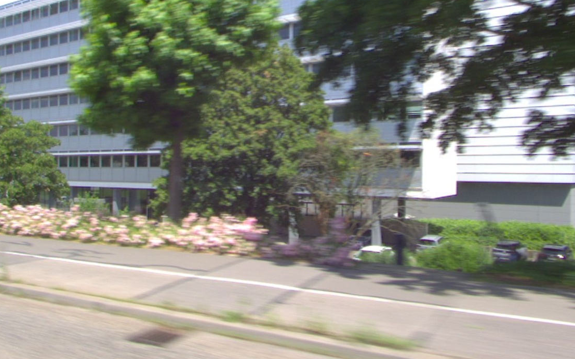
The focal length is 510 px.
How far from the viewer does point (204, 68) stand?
1038cm

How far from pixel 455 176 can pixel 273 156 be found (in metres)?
23.2

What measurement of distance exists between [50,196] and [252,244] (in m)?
37.4

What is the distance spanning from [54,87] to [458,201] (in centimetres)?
4655

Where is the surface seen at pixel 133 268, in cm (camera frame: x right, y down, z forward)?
(-238, 133, 775)

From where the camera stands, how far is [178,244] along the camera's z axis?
9.74 m

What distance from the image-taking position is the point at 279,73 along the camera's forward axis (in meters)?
25.7

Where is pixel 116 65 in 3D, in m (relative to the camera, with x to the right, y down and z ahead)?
(-3.32, -2.13, 9.63)

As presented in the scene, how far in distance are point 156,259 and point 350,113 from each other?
455 cm

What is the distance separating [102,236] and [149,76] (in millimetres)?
3438

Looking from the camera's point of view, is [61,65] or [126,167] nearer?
[126,167]

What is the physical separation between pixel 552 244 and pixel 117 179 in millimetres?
40220

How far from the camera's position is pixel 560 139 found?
12.8m

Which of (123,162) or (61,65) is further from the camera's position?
(61,65)

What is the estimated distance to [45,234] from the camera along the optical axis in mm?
11267

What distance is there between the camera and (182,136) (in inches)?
455

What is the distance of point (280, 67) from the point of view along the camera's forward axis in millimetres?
25690

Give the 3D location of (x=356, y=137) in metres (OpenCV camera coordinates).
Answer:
(3.10, -1.84, 23.45)

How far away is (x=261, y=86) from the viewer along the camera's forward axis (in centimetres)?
2482

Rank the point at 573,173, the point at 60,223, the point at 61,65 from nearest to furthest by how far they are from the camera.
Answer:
the point at 60,223
the point at 573,173
the point at 61,65

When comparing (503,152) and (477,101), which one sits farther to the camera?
(503,152)

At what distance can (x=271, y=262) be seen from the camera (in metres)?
8.38

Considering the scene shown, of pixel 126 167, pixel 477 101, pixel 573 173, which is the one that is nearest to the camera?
pixel 477 101
